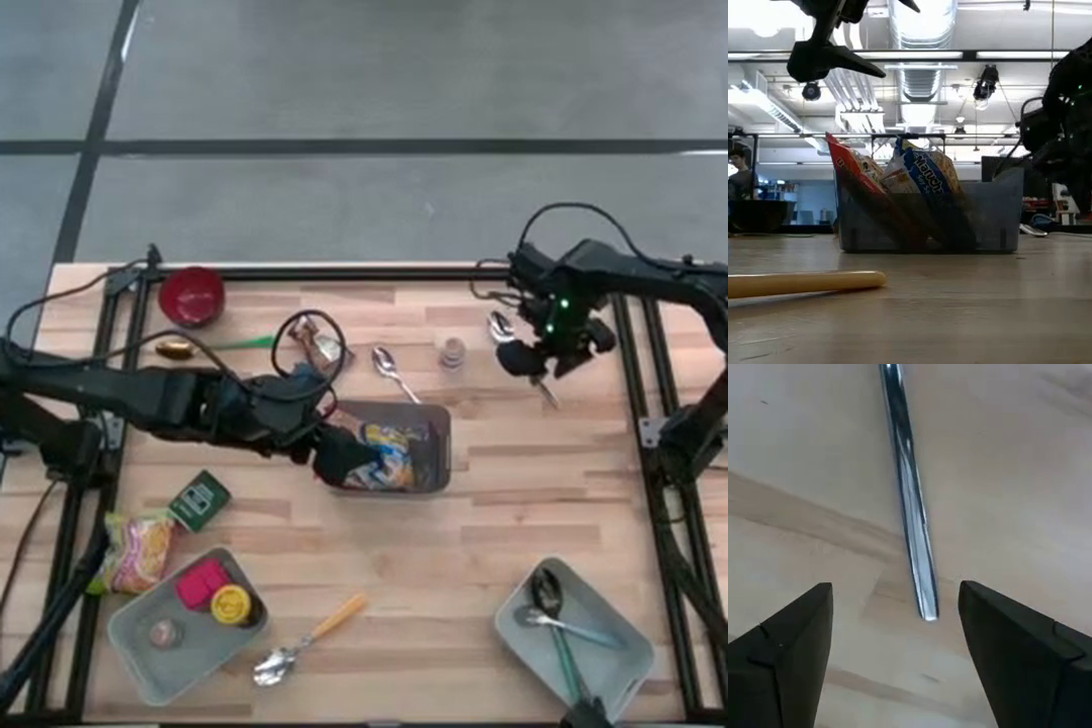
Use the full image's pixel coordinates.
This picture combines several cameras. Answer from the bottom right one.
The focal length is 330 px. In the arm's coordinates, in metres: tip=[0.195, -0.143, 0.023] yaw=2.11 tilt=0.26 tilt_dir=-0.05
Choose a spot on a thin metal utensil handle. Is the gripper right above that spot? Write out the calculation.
Thin metal utensil handle: pixel (910, 506)
Spot straight below the gripper: (909, 546)
Error right in the image ≈ -0.001 m
Error up in the image ≈ 0.018 m
Image right, in the arm's axes = (cos(yaw), sin(yaw)) = (cos(2.11), sin(2.11)) = (-0.513, 0.858)
Image up, in the arm's axes = (-sin(yaw), cos(yaw)) = (-0.858, -0.513)
Move = error right · image right + error up · image up = -0.001 · (-0.513, 0.858) + 0.018 · (-0.858, -0.513) = (-0.015, -0.010) m
New position = tip + move = (0.195, -0.143) + (-0.015, -0.010) = (0.180, -0.153) m
Distance to move = √((-0.015)² + (-0.010)²) = 0.018 m
Lined up (within 0.02 m)? 0.018 < 0.02, so yes
